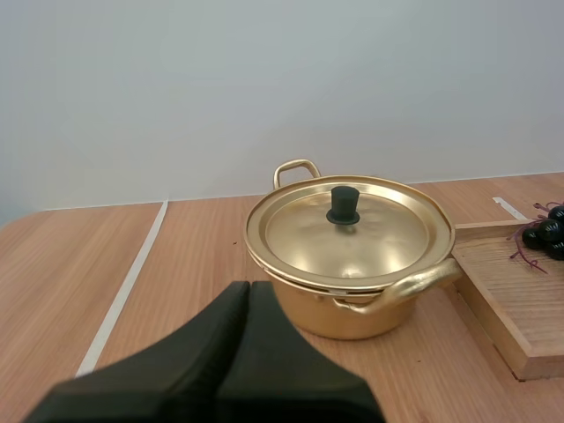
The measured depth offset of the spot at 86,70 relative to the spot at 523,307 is 12 cm.
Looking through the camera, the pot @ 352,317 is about 25 cm away.
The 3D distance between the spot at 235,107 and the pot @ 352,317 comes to 30 cm.
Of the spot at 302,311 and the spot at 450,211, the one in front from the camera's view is the spot at 302,311.
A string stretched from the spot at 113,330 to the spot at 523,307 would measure 35 cm.
